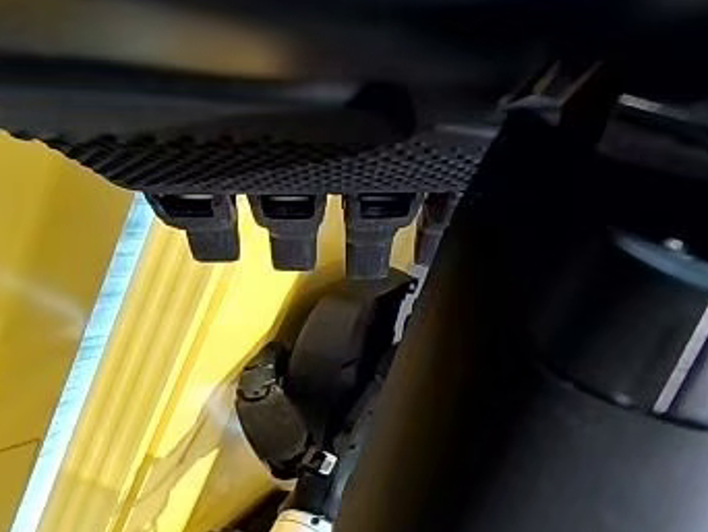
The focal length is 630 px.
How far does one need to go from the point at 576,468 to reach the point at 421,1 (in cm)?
4.2

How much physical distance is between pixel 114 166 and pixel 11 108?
20mm

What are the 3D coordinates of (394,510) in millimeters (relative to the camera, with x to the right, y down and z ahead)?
(5, 28, 69)

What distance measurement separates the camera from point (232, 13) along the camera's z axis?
2.05 inches

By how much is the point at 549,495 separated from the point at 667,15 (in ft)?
0.136

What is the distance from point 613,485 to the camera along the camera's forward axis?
0.183ft

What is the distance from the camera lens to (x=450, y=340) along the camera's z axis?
0.062 metres

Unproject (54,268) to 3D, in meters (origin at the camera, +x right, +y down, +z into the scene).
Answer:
(-0.349, 0.004, 0.728)

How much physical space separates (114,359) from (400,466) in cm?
31.9

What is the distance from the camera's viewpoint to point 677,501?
5.6 cm

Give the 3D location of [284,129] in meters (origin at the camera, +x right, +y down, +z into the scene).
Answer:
(-0.007, -0.014, 0.068)

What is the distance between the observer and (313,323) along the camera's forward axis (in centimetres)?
43.0

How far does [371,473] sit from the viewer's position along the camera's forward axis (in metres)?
0.074

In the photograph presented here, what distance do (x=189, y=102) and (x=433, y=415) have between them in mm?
39

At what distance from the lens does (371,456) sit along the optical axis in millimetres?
74

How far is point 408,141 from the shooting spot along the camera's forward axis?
7.2cm

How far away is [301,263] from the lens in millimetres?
153

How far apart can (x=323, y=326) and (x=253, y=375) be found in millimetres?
58
